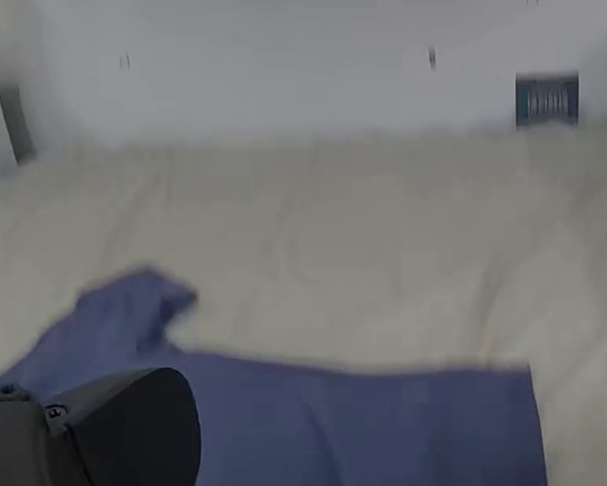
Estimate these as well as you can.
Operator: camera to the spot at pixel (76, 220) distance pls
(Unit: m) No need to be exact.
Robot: 0.95 m or so.
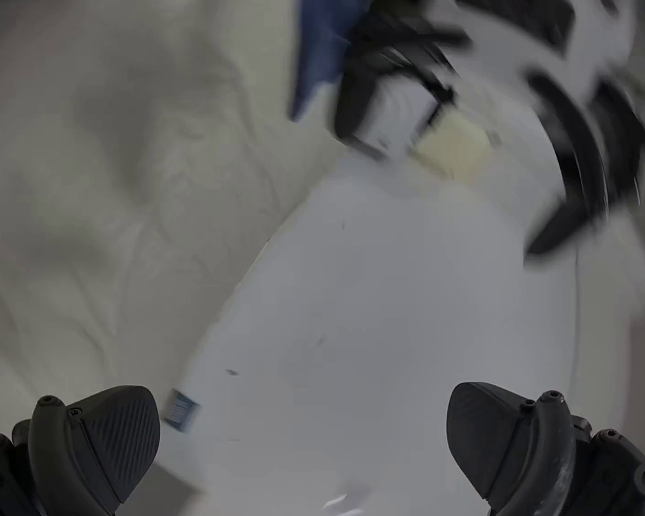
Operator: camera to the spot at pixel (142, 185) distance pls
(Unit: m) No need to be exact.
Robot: 0.32 m or so.
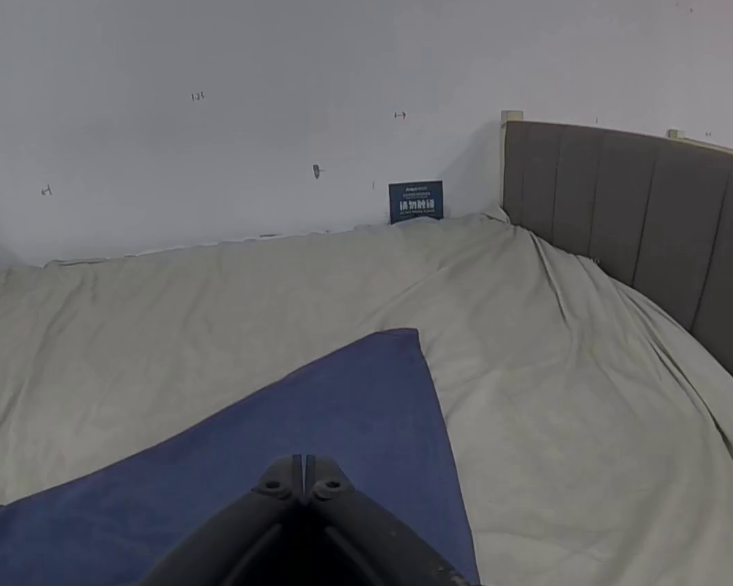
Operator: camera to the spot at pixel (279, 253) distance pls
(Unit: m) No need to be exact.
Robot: 0.99 m or so.
